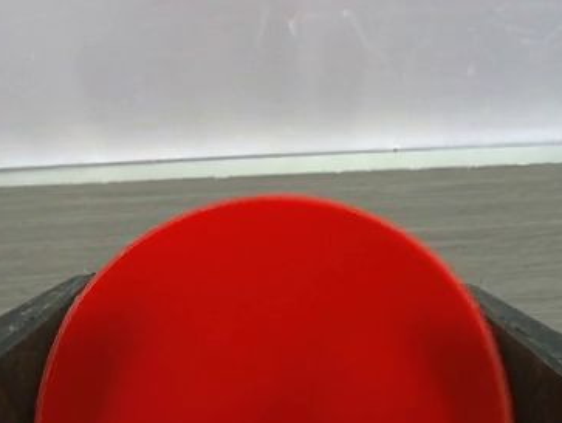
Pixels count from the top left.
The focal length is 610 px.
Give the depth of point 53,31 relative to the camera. 29.5cm
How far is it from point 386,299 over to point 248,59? 22.3cm
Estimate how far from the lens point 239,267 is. 11.9cm
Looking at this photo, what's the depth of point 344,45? 30.9cm
